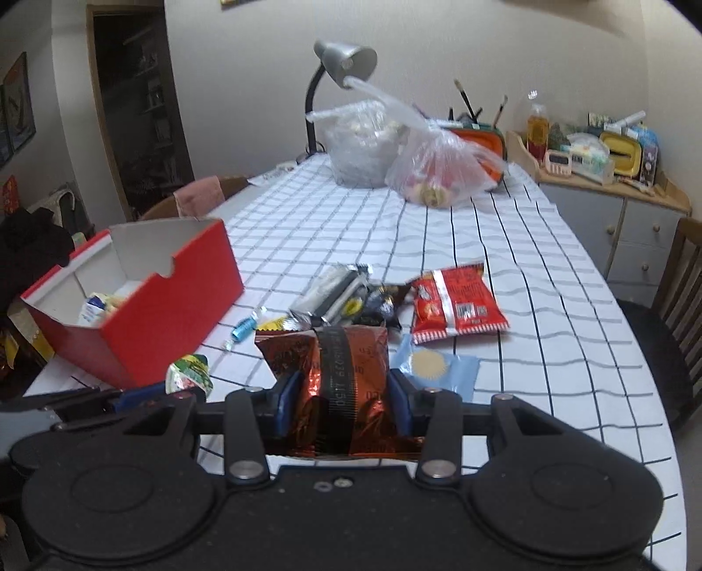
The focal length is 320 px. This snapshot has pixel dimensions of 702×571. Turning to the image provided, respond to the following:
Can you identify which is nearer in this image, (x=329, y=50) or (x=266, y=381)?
(x=266, y=381)

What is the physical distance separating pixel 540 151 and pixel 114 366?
1.007m

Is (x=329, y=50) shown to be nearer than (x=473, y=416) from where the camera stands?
No

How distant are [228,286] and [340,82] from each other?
0.643 m

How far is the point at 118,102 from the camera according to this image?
7.300ft

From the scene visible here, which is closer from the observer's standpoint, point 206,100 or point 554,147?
point 554,147

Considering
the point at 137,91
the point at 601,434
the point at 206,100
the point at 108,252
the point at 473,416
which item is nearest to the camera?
the point at 473,416

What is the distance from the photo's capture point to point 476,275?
1.154 feet

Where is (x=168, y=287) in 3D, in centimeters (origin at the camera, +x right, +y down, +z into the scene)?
(-17.7, -1.1, 29.6)

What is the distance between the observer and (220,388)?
297 millimetres

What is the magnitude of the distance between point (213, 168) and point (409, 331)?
1.231 meters

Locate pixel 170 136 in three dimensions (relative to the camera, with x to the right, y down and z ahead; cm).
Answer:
(-169.5, -157.1, 256.4)

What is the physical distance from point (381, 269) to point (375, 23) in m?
0.916

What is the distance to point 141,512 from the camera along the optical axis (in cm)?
3.8

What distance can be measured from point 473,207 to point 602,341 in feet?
1.250

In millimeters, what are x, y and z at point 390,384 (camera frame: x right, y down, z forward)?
(17, 31, 114)

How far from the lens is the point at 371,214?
602 millimetres

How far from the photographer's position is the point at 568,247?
0.439 metres

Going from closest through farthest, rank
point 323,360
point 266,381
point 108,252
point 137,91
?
point 323,360 → point 266,381 → point 108,252 → point 137,91

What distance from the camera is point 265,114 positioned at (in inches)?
41.18

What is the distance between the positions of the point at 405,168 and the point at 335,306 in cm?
41.6

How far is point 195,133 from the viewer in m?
1.141

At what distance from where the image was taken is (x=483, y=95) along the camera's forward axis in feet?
2.742
